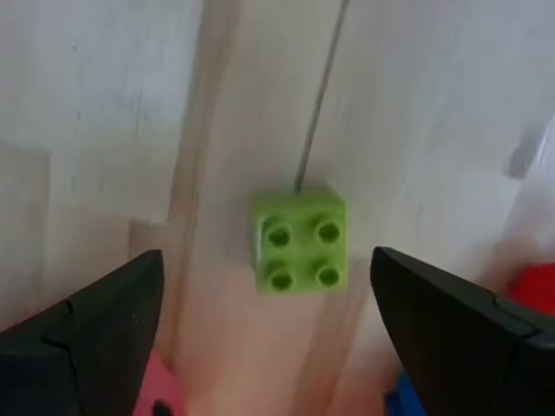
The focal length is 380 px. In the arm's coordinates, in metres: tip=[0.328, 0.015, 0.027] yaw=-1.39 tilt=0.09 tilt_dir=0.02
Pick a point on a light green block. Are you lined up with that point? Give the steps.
Light green block: at (301, 240)
Where the gripper would land: (271, 247)
Error right in the picture ≈ 0.009 m
Error up in the picture ≈ 0.001 m
Picture right, in the arm's axes = (cos(yaw), sin(yaw)) = (cos(-1.39), sin(-1.39)) = (0.180, -0.984)
Picture up, in the arm's axes = (-sin(yaw), cos(yaw)) = (0.984, 0.180)
Move = error right × picture right + error up × picture up = 0.009 × (0.180, -0.984) + 0.001 × (0.984, 0.180) = (0.003, -0.009) m
Target = tip + move = (0.328, 0.015) + (0.003, -0.009) = (0.331, 0.006) m
Distance to move = √(0.003² + (-0.009)²) = 0.009 m
Lined up (within 0.02 m)? 0.009 < 0.02, so yes
